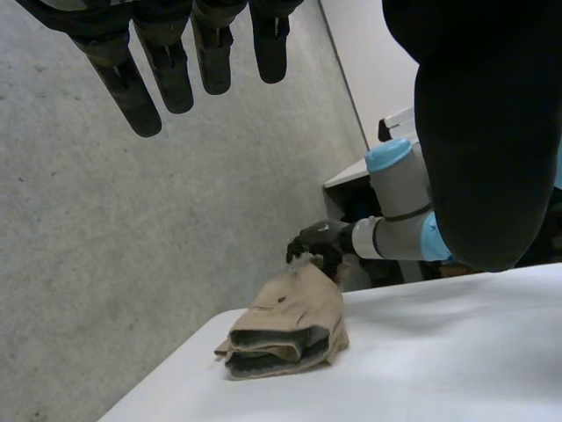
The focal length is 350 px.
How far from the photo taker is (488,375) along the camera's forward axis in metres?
0.385

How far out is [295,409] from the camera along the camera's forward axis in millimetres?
447

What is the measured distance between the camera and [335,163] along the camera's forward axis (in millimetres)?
2004

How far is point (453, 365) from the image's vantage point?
42.1cm

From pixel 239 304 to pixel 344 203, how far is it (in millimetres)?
1108

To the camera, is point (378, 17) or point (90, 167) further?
point (378, 17)

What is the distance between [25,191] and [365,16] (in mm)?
2482

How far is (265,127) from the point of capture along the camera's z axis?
139.0 centimetres

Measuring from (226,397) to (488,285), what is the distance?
45.9 centimetres

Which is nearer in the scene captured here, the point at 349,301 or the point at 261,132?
the point at 349,301

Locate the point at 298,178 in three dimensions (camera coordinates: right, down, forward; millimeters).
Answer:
(72, -155, 1527)

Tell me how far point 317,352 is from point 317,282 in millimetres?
135

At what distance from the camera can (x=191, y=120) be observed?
40.51 inches

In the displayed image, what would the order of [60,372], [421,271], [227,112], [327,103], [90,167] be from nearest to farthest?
[60,372], [90,167], [227,112], [421,271], [327,103]

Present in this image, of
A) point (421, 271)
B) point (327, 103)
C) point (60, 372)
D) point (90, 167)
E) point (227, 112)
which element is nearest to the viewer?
point (60, 372)

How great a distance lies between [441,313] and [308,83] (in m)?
1.662

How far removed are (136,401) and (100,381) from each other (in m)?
0.079

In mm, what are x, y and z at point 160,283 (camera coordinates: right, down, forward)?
(-281, 161, 796)

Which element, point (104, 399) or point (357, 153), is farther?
point (357, 153)

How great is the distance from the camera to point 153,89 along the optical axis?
3.024 ft

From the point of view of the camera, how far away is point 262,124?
1384mm

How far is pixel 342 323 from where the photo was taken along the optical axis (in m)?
0.532

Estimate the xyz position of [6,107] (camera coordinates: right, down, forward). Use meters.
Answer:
(-0.493, -0.190, 0.612)
